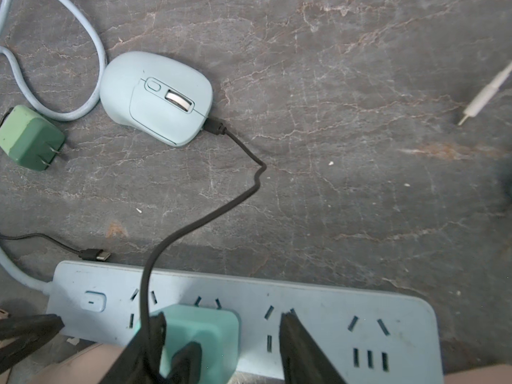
[request] If this photo were flipped horizontally, which side of the blue power strip at pixel <331, 310> would the light blue wireless mouse at pixel <156, 96> appear on, right or left?
[reply] right
[request] Once the picture is rotated 180 degrees, which would have the smaller top-origin y pixel value, the teal adapter at pixel <220, 339> or the light blue wireless mouse at pixel <156, 96>?
[reply] the teal adapter
[request] If a tool must reach the teal adapter at pixel <220, 339> from the side not facing the blue power strip at pixel <331, 310>, is that left or right, from the camera's view?
[reply] left
[request] Trimming one side off the image so that the light blue wireless mouse at pixel <156, 96> is cut out, which side goes, the right or left?
[reply] left
